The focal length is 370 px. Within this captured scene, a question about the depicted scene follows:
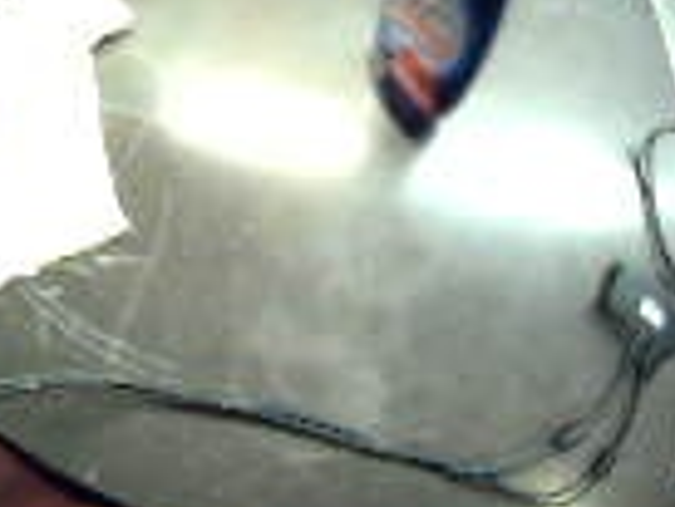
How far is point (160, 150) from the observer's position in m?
0.252

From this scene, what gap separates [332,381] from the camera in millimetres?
244

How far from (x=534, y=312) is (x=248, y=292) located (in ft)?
0.648

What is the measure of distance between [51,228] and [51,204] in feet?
0.065

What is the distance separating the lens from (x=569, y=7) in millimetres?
302

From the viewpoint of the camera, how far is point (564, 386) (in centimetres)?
25.1

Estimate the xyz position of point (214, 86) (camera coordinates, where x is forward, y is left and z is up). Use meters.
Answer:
(0.262, 0.096, 0.129)

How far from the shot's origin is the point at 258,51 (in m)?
0.268

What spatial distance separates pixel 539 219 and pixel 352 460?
21.2 cm

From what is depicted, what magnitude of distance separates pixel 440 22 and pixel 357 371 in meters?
0.216

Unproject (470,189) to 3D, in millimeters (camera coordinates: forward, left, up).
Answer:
(264, -97, 42)

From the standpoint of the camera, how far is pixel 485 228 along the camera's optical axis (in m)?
0.261

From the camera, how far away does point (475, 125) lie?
0.271 meters

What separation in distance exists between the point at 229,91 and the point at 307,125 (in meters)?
0.070

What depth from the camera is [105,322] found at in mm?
237

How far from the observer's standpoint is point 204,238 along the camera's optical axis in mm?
248

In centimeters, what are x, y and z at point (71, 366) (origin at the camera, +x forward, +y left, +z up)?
(23.4, 18.8, -9.6)

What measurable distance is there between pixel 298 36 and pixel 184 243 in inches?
7.51
